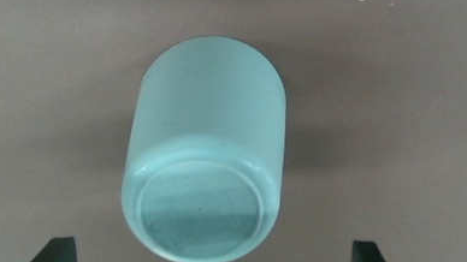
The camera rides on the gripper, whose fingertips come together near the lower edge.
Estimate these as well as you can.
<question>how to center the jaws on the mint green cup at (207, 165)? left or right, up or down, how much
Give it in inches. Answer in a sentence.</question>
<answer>Move 0.1 in left and 1.3 in up.</answer>
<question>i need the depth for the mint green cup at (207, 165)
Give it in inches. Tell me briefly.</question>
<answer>Roughly 6.2 in.</answer>
